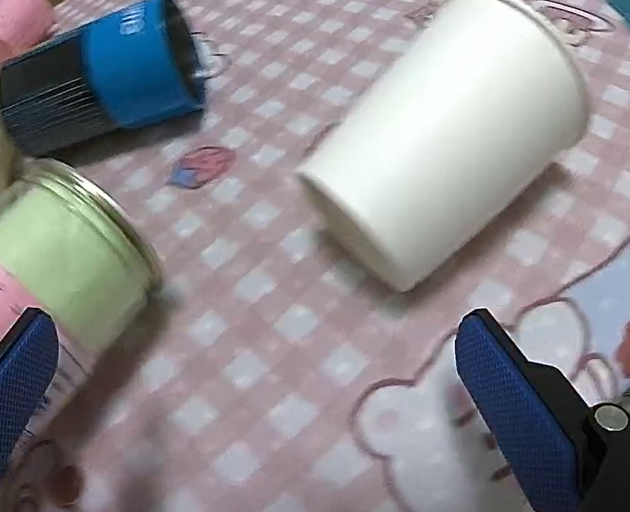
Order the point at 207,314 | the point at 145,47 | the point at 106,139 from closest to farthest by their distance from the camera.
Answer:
the point at 207,314
the point at 145,47
the point at 106,139

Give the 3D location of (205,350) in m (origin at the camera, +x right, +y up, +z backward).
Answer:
(-0.040, -0.036, -0.179)

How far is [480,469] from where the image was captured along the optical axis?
135 millimetres

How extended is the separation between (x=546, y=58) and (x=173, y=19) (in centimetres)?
18.4

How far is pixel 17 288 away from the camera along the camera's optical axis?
128 mm

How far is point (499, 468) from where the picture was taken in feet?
0.438

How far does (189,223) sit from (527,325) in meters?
0.146

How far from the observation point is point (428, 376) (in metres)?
0.155

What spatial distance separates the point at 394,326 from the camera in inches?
6.62

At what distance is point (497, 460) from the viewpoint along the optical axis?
5.31 inches

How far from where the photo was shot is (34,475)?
0.524 feet

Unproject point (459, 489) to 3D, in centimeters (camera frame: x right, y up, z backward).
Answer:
(4.4, -7.1, -13.3)

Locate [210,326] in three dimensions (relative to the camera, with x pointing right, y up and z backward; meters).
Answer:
(-0.039, -0.027, -0.184)

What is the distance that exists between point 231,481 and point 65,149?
0.732 feet

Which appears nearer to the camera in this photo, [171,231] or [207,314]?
[207,314]

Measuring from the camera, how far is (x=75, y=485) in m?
0.156

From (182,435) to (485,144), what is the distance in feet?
0.449

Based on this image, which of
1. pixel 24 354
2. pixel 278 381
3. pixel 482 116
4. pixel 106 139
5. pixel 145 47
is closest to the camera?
pixel 24 354

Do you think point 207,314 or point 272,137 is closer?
point 207,314

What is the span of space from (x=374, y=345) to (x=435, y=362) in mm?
22

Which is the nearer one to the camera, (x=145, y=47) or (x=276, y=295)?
(x=276, y=295)

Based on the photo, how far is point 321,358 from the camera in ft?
0.551

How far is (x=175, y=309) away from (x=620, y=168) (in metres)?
0.191
